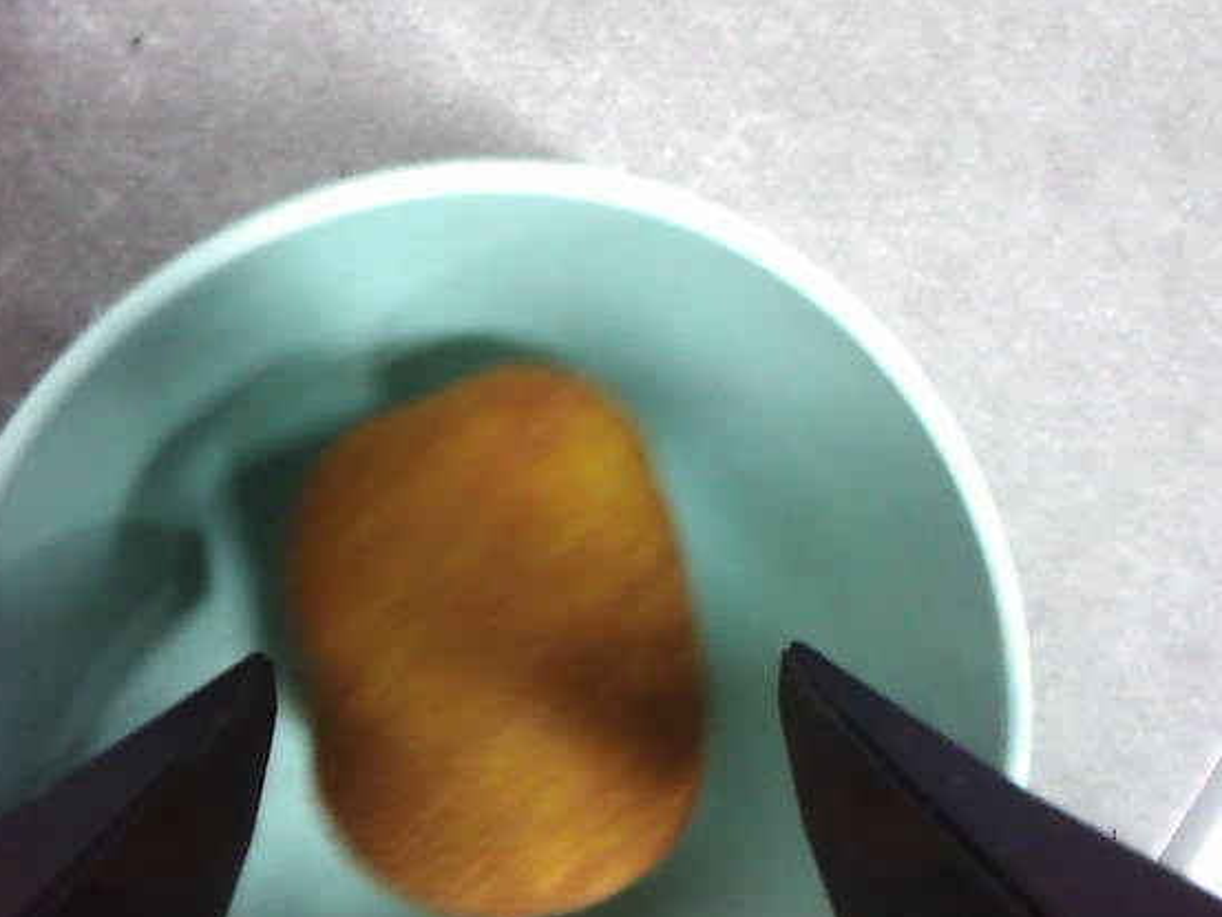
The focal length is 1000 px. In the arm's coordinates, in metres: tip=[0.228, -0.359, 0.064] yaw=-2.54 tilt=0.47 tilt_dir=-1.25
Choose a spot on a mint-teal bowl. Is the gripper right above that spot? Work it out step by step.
Mint-teal bowl: pixel (869, 412)
Going straight down, the gripper lands at: (539, 677)
Gap right in the image ≈ 0.039 m
Gap up in the image ≈ 0.032 m
Image right, in the arm's axes = (cos(yaw), sin(yaw)) = (cos(-2.54), sin(-2.54)) = (-0.824, -0.566)
Image up, in the arm's axes = (-sin(yaw), cos(yaw)) = (0.566, -0.824)
Move = gap right × image right + gap up × image up = 0.039 × (-0.824, -0.566) + 0.032 × (0.566, -0.824) = (-0.014, -0.048) m
Goal = tip + move = (0.228, -0.359) + (-0.014, -0.048) = (0.214, -0.407) m
Distance to move = √((-0.014)² + (-0.048)²) = 0.050 m
Lined up (within 0.02 m)? 0.050 ≥ 0.02, so no
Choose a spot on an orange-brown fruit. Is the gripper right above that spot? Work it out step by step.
Orange-brown fruit: pixel (491, 635)
Going straight down, the gripper lands at: (539, 677)
Gap right in the image ≈ -0.007 m
Gap up in the image ≈ 0.006 m
Image right, in the arm's axes = (cos(yaw), sin(yaw)) = (cos(-2.54), sin(-2.54)) = (-0.824, -0.566)
Image up, in the arm's axes = (-sin(yaw), cos(yaw)) = (0.566, -0.824)
Move = gap right × image right + gap up × image up = -0.007 × (-0.824, -0.566) + 0.006 × (0.566, -0.824) = (0.009, -0.001) m
Goal = tip + move = (0.228, -0.359) + (0.009, -0.001) = (0.237, -0.360) m
Distance to move = √(0.009² + (-0.001)²) = 0.009 m
Lined up (within 0.02 m)? 0.009 < 0.02, so yes
